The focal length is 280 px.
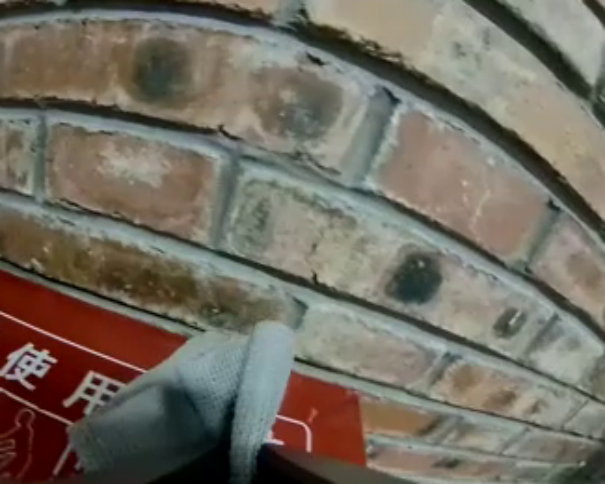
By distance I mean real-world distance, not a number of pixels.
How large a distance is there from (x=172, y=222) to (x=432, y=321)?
0.172 metres

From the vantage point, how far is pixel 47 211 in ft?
0.449

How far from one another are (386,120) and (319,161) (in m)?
0.038

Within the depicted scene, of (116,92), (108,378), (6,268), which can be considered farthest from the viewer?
(6,268)

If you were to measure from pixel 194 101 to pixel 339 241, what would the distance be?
0.102 metres

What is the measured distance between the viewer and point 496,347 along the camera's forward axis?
0.187 meters

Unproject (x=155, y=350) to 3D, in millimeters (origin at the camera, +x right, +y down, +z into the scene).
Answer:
(-75, 54, 122)

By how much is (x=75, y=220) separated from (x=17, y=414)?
118mm

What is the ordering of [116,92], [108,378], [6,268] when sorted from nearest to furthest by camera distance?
[108,378], [116,92], [6,268]

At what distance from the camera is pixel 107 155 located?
0.132 meters

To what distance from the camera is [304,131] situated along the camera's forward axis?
0.451 ft

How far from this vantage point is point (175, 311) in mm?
165

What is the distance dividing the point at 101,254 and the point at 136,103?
0.303ft

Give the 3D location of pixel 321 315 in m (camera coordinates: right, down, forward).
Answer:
(0.012, 0.045, 0.171)

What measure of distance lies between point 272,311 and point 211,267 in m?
0.047

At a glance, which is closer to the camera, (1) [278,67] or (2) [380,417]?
(1) [278,67]

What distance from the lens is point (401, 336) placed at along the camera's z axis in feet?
0.587

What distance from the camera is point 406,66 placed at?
0.130 metres

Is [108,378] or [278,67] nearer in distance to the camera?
[108,378]

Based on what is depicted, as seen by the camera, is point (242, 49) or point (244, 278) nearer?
point (242, 49)

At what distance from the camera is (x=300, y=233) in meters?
0.154

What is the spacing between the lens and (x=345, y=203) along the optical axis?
150 mm

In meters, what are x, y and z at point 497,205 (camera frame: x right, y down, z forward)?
(0.111, -0.024, 0.153)
